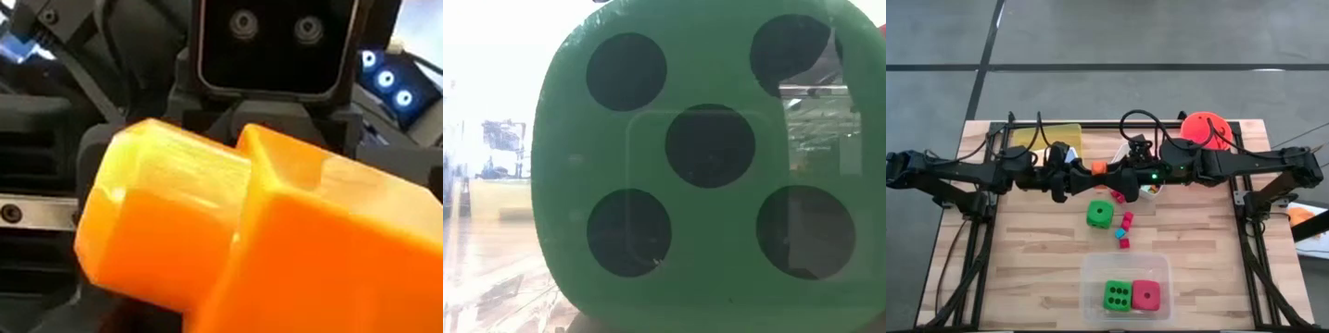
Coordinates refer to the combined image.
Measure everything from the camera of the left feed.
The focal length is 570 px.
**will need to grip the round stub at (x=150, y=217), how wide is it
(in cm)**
About 2.2cm, judging by the image.

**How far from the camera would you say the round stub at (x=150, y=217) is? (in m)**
Looks like 0.077m.

